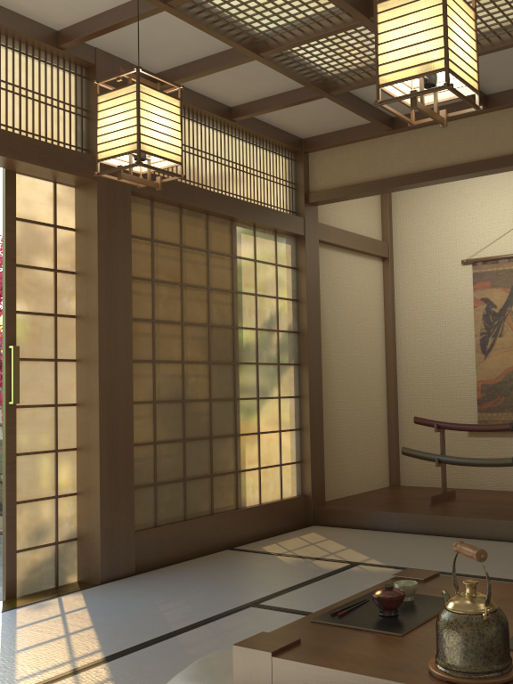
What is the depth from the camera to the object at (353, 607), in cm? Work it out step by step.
Opposite edges: (337, 615), (367, 598)
Real size across the view ≈ 10.8 cm
Size in pixels = √((367 - 337)² + (615 - 598)²) = 34 px
Focal length ≈ 790 px
Depth = focal length · real size / size in pixels = 790 · 10.8 / 34 = 250.9 cm
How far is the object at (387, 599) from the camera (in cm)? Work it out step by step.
Opposite edges: (371, 596), (404, 596)
Real size across the view ≈ 9.8 cm
Size in pixels = 404 - 371 = 33 px
Depth = focal length · real size / size in pixels = 790 · 9.8 / 33 = 234.6 cm
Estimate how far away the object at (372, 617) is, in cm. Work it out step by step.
Opposite edges: (317, 615), (434, 617)
Real size across the view ≈ 35.4 cm
Size in pixels = √((434 - 317)² + (617 - 615)²) = 117 px
Depth = focal length · real size / size in pixels = 790 · 35.4 / 117 = 239.0 cm
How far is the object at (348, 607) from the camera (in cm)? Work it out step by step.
Opposite edges: (332, 616), (364, 598)
Real size across the view ≈ 11.4 cm
Size in pixels = √((364 - 332)² + (616 - 598)²) = 37 px
Depth = focal length · real size / size in pixels = 790 · 11.4 / 37 = 243.4 cm
